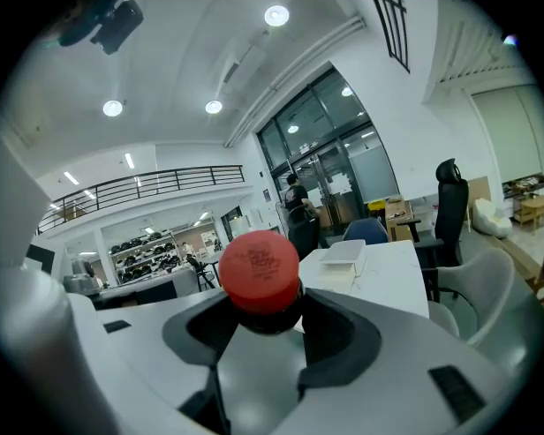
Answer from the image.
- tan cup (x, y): not in view
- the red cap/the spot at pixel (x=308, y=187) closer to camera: red cap
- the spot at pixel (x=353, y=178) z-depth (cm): 302
